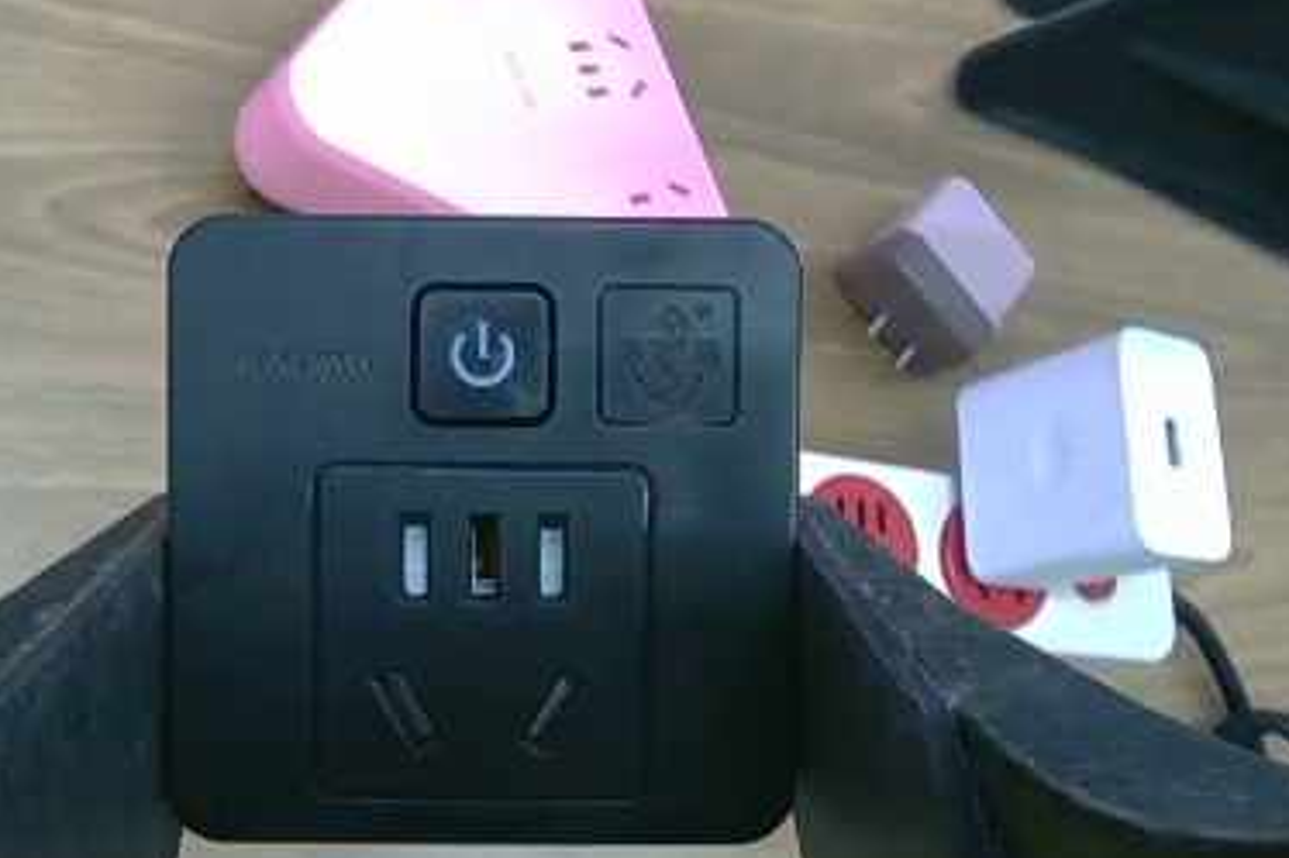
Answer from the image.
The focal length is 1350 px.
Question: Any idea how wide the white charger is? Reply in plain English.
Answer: It measures about 61 millimeters.

